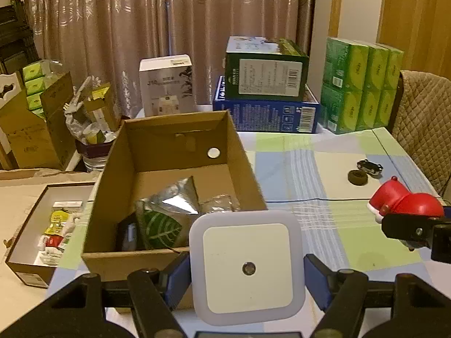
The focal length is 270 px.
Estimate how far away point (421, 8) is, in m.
0.626
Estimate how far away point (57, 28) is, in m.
1.224
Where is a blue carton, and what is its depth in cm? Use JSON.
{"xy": [251, 115], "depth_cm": 69.2}
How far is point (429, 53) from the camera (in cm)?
73.0
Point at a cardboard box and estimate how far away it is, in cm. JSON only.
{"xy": [153, 152], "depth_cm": 54.3}
